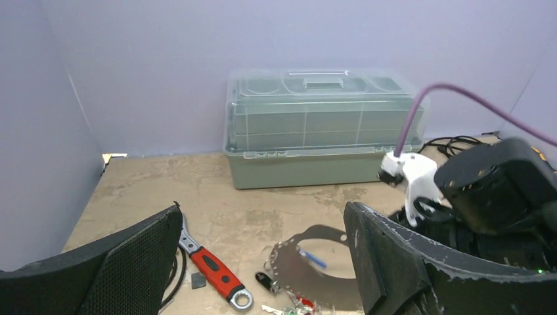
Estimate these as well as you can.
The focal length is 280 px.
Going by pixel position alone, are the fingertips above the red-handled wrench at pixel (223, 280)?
Yes.
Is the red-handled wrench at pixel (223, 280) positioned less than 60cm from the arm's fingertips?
Yes.
